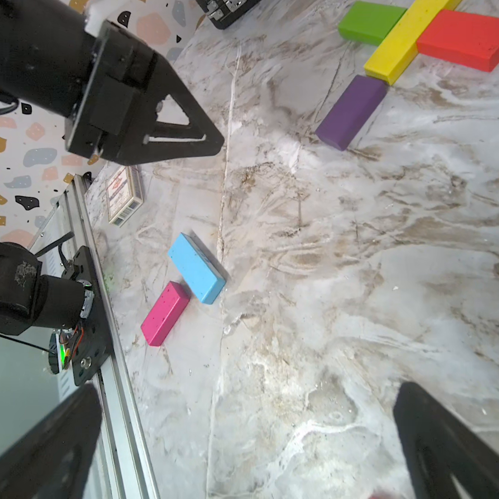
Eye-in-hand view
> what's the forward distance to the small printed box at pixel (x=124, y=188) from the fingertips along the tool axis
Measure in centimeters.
around 36.9 cm
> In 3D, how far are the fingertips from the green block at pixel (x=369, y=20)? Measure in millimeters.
around 324 mm
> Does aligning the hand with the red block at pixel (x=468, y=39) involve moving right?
yes
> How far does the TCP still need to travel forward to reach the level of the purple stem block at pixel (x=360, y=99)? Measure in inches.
around 8.7 in
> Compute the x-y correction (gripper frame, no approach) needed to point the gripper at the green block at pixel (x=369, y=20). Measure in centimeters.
right by 11.1 cm, up by 12.1 cm
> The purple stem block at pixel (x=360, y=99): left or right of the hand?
right
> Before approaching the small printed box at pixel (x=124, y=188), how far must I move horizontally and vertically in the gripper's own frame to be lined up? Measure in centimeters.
left by 19.1 cm, down by 7.1 cm
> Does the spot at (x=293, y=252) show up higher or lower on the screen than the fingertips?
higher
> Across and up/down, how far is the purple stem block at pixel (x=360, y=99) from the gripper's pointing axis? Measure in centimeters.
right by 9.4 cm, up by 6.0 cm
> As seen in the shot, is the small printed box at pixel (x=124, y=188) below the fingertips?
no
